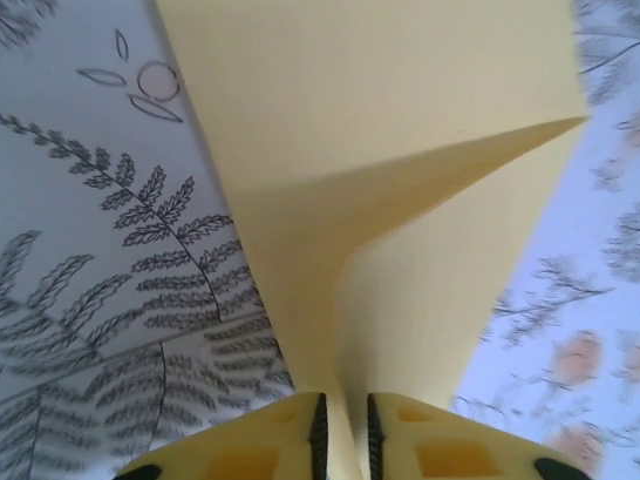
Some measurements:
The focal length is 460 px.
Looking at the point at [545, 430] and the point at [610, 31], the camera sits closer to the point at [610, 31].
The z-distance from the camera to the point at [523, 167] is 11.7 centimetres.
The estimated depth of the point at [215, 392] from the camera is 10.4 centimetres.
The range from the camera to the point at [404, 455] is 6.4 centimetres.
